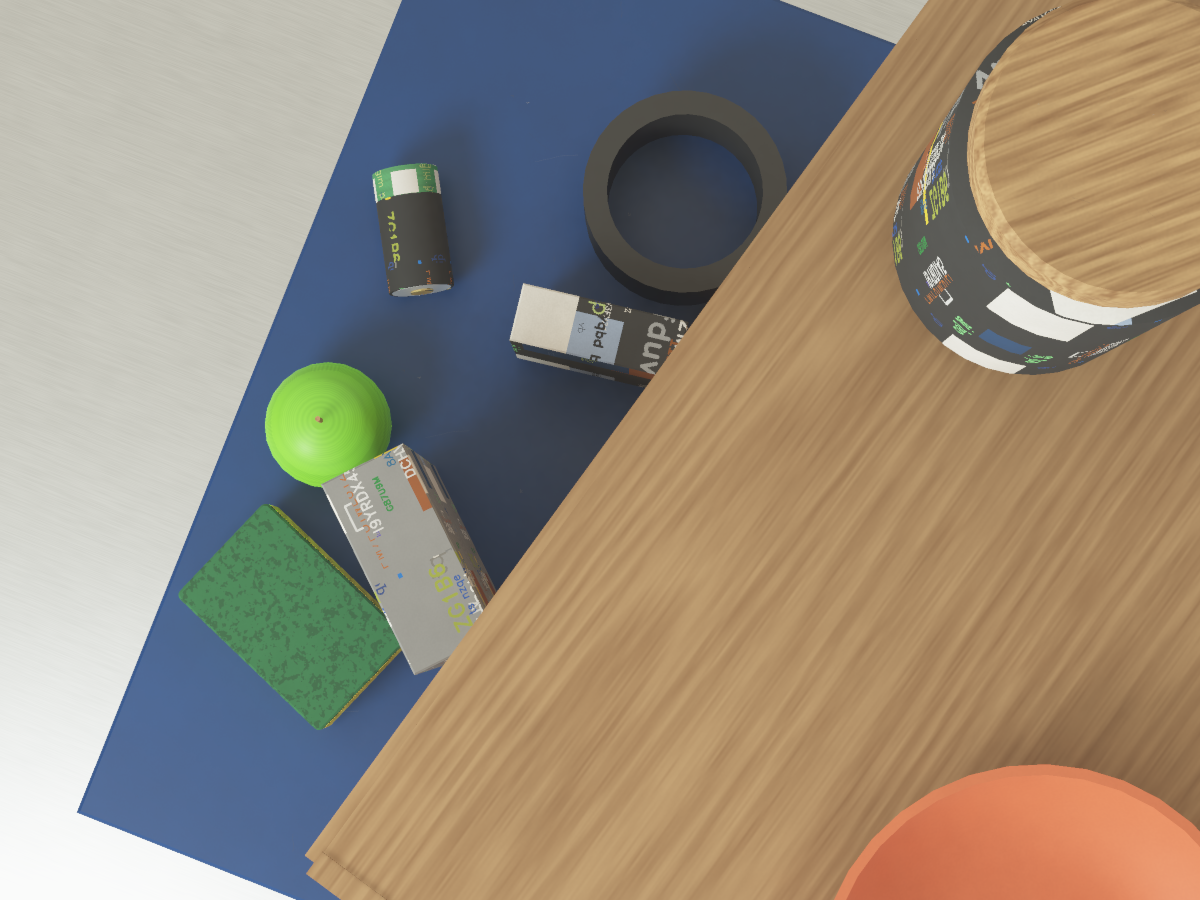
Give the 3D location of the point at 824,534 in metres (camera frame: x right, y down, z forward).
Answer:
(0.067, 0.025, 0.657)

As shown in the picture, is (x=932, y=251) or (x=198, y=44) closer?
(x=932, y=251)

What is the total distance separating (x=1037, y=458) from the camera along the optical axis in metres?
0.66

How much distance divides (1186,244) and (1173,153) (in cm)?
2.2

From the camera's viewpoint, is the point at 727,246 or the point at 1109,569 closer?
the point at 1109,569

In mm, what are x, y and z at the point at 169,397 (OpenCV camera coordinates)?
(-353, -43, 1819)

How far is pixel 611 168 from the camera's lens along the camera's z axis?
1.08 m

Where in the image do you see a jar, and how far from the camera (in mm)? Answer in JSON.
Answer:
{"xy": [1061, 190], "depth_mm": 519}

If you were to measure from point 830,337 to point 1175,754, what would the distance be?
0.522 feet

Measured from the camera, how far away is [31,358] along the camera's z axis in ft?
5.98

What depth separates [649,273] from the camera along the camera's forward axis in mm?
1076

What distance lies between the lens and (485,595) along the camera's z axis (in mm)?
1005

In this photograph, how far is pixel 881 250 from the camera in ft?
2.17

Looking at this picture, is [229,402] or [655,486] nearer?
[655,486]

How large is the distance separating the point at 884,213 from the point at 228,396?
122.0 centimetres

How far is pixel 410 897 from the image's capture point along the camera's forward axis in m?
0.65

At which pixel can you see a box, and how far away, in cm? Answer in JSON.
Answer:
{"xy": [592, 336], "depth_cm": 104.5}

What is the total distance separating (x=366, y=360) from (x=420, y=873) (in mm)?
505

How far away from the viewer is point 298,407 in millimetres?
1066
